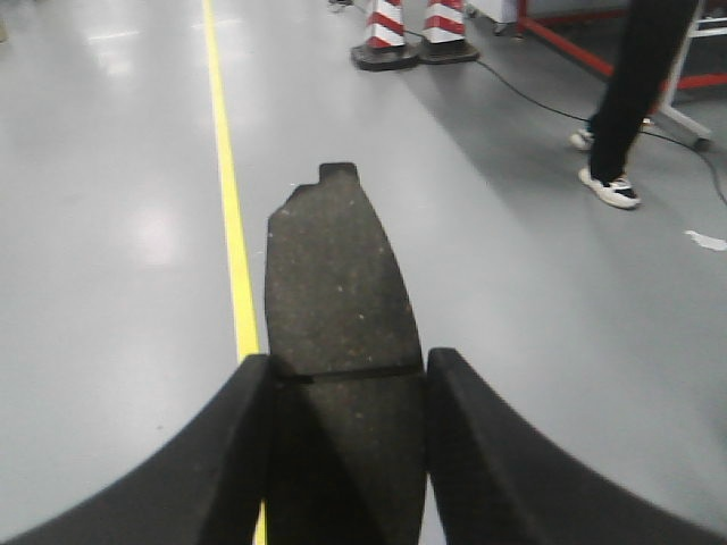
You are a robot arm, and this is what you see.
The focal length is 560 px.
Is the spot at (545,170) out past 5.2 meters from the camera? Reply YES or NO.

NO.

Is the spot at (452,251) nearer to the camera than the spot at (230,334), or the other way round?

The spot at (230,334).

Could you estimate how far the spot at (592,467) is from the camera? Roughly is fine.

About 1.2 meters.

